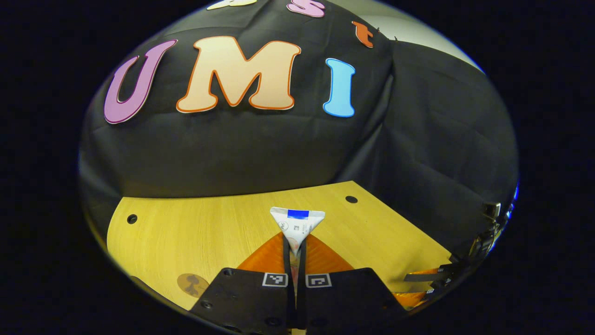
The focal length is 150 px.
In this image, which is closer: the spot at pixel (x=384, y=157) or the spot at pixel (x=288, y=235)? spot at pixel (x=288, y=235)
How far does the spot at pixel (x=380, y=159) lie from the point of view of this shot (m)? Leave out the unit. 0.60
